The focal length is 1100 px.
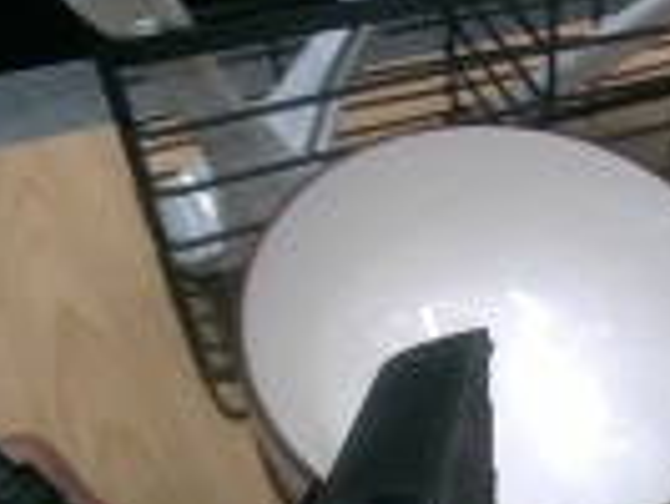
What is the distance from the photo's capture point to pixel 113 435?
337 millimetres

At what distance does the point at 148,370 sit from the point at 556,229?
0.154 metres

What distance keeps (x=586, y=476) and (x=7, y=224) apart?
26.4cm

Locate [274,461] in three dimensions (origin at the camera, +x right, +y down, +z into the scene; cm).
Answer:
(-1.2, 4.3, 22.6)

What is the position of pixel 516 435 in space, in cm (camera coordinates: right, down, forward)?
(3.8, 3.8, 22.4)

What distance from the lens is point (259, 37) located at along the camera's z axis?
252 mm

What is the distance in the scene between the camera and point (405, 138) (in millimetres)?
268

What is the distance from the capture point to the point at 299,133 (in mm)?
328

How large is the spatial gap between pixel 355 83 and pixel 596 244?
10.4 cm

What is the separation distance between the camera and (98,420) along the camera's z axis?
0.342 m

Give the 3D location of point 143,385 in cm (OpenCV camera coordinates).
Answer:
(-5.7, 4.2, 35.1)

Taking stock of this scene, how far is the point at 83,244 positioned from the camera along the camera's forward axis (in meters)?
0.404

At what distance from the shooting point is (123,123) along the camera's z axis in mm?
267

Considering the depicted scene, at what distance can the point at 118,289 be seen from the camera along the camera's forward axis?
1.262ft

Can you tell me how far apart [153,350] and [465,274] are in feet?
0.466

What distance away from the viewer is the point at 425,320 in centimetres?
24.4
